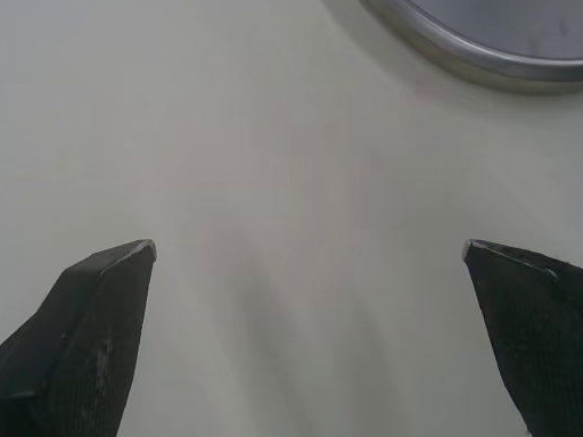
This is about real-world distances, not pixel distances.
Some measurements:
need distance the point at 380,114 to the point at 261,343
3.8 inches
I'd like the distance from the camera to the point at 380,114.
6.9 inches
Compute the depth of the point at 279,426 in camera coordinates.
5.6 inches
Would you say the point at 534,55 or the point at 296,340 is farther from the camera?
The point at 534,55
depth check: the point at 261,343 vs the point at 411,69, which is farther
The point at 411,69
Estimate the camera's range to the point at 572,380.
2.7 inches
